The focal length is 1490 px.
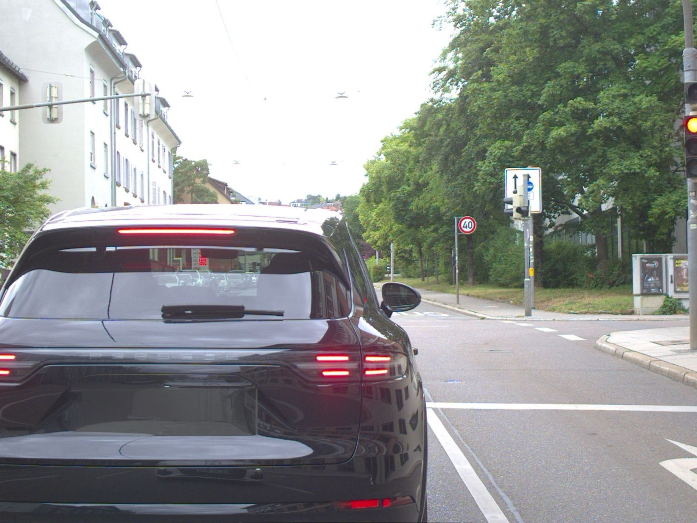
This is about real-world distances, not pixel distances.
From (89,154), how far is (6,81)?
6.65 metres

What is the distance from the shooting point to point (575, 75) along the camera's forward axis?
43.5 meters

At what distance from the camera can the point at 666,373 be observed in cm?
1799

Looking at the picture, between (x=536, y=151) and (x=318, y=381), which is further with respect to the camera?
(x=536, y=151)

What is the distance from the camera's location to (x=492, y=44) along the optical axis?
51259 mm

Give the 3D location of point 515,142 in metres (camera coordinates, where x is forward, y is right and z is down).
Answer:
(43.63, 4.88, -3.45)

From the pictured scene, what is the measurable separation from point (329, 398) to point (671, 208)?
1402 inches

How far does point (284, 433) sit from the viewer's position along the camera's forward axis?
17.6 feet

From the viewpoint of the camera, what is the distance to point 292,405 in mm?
5269

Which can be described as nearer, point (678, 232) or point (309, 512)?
point (309, 512)

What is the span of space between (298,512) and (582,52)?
41.5 m

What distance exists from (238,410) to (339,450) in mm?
406

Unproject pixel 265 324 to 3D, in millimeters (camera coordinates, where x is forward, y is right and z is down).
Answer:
(5466, -303, 228)

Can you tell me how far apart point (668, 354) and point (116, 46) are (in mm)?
54076

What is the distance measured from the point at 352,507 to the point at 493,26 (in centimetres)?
4939

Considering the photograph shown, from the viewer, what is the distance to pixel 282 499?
208 inches

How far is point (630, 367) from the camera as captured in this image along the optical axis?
1884 cm

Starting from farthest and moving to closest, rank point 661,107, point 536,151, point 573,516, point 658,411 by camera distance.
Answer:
point 536,151 → point 661,107 → point 658,411 → point 573,516

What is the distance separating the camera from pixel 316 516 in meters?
5.37

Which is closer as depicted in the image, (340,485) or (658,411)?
(340,485)

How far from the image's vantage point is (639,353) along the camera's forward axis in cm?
1983

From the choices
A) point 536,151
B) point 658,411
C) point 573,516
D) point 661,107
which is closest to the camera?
point 573,516

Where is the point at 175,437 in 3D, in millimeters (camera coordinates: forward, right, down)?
(5259, -610, 617)
